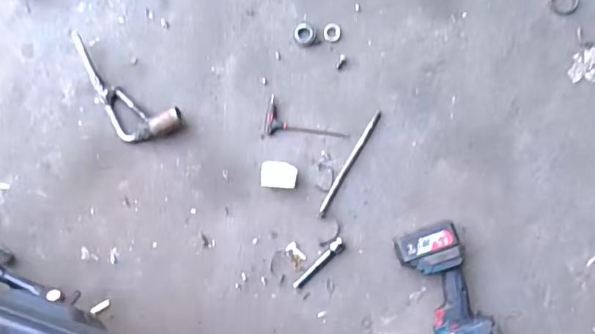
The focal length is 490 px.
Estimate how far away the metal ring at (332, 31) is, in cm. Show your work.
Opposite edges: (332, 23), (332, 42)
Physical span ≈ 4.0 cm
Span in pixels = 42 - 23 = 19 px
Distance from the camera = focal length * physical span / span in pixels = 490 * 4.0 / 19 = 103.2 cm
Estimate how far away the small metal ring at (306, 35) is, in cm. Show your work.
Opposite edges: (304, 22), (304, 46)
Physical span ≈ 4.9 cm
Span in pixels = 46 - 22 = 24 px
Distance from the camera = focal length * physical span / span in pixels = 490 * 4.9 / 24 = 100.0 cm
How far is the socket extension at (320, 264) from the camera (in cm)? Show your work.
Opposite edges: (292, 286), (343, 241)
Physical span ≈ 13.0 cm
Span in pixels = sqrt((343 - 292)^2 + (286 - 241)^2) = 68 px
Distance from the camera = focal length * physical span / span in pixels = 490 * 13.0 / 68 = 93.7 cm
